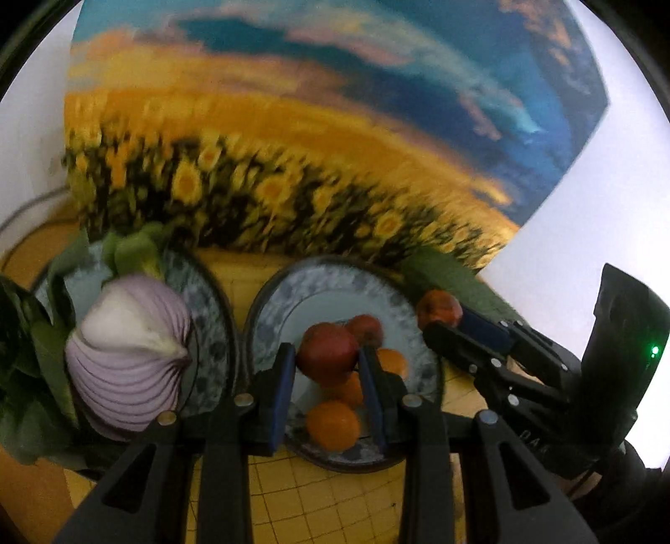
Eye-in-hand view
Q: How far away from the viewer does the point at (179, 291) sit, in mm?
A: 160 mm
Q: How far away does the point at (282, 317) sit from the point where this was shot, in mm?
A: 187 mm
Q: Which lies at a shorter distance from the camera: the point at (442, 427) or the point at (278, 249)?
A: The point at (442, 427)
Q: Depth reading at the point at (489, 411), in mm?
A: 66 mm
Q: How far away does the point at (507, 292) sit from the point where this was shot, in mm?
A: 369 mm
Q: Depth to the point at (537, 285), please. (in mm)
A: 326 mm
